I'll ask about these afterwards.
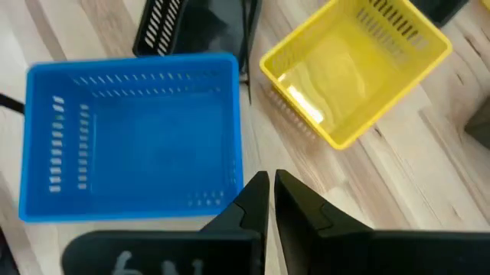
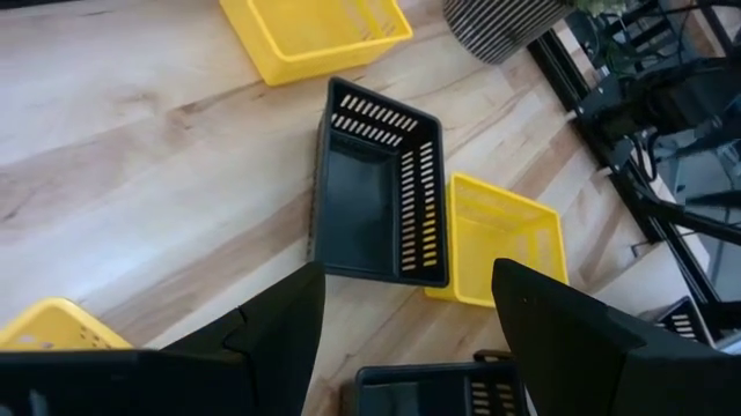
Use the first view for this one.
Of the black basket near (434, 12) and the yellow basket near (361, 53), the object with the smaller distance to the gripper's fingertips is the yellow basket.
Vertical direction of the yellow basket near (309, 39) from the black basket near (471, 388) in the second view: up
